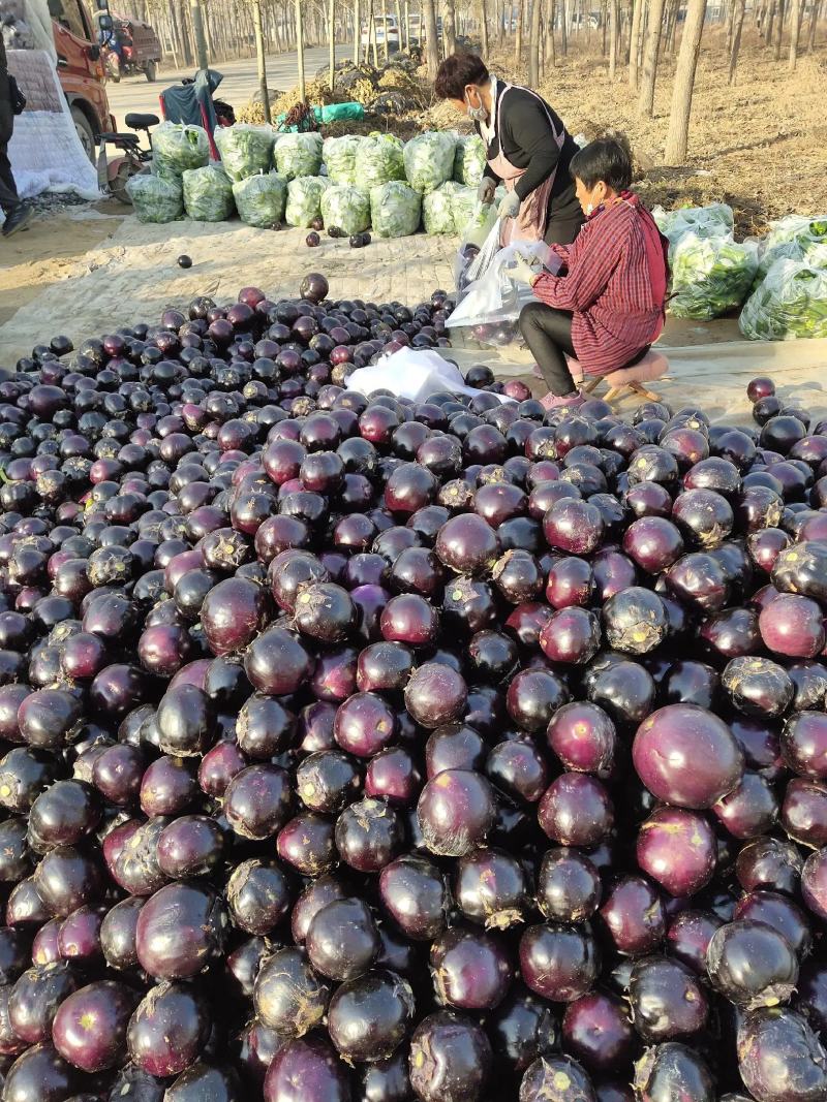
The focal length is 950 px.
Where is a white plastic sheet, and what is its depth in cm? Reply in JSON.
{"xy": [411, 375], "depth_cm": 323.2}
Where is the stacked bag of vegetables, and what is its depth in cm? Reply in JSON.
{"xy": [706, 261], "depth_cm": 437.9}
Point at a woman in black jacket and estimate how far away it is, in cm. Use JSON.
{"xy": [516, 151], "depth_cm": 406.2}
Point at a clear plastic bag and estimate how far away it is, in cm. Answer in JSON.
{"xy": [498, 295], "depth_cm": 405.7}
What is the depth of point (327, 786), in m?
1.686
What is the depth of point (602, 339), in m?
3.452
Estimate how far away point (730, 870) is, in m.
1.686
